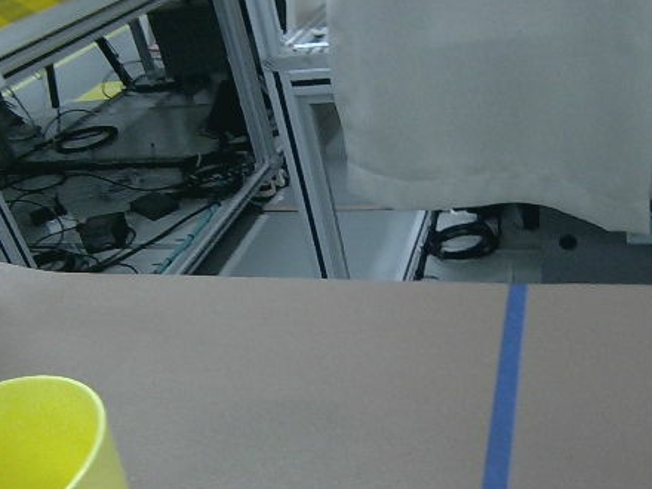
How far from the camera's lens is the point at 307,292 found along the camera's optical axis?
403mm

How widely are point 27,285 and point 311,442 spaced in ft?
0.862

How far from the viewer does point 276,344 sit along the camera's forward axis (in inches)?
14.59

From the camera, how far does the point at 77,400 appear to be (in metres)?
0.249

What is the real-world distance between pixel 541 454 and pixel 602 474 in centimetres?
2.5

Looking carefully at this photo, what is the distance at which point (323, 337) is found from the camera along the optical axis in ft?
1.201

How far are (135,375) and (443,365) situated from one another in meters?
0.165

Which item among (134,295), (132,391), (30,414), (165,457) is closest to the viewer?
(30,414)

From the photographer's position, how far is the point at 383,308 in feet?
1.227

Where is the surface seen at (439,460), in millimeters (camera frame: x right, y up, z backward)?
(47, -90, -283)

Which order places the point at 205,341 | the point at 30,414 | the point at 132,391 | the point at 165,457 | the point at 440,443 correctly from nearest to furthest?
the point at 30,414, the point at 440,443, the point at 165,457, the point at 132,391, the point at 205,341

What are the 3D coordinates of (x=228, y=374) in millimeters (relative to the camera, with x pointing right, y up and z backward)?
(-50, -67, -359)

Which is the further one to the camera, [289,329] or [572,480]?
[289,329]

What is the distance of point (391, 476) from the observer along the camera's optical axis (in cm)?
28.2

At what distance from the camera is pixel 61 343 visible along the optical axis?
413 mm

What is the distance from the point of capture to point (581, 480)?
10.26 inches

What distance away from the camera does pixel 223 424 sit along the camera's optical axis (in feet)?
1.082

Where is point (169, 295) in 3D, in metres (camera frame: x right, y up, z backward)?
(-0.096, -0.032, -0.431)

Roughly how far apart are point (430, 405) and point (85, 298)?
0.247 m

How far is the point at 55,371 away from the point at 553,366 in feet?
0.877

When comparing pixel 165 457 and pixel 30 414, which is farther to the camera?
pixel 165 457

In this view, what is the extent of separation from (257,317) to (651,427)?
213mm
